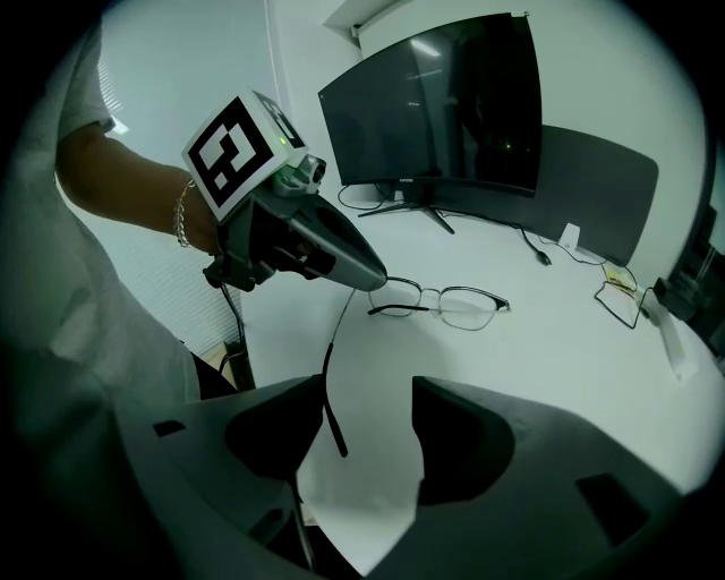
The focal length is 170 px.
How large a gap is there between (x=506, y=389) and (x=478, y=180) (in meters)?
0.387

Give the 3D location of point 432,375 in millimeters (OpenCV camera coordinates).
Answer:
(60, 75, 139)

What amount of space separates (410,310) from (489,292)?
4.56 inches

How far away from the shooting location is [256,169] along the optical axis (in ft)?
0.263

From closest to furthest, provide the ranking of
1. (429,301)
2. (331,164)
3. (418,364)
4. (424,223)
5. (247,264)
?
1. (247,264)
2. (418,364)
3. (429,301)
4. (424,223)
5. (331,164)

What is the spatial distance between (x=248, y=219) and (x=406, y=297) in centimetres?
19.5

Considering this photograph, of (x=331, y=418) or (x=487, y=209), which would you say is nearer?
(x=331, y=418)

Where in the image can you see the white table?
[544,351]

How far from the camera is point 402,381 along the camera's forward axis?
0.142 metres

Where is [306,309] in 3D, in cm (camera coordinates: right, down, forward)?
(-8.5, 2.7, 24.2)

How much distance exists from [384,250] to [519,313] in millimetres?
254

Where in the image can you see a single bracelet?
(179, 215)

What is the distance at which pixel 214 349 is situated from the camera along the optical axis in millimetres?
767

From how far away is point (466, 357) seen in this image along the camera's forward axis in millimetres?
144

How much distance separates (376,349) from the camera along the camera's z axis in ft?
0.572

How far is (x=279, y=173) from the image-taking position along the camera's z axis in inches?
3.98

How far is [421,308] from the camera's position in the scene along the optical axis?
0.206 metres

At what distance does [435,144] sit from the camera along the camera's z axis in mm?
303

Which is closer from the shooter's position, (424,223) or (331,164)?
(424,223)
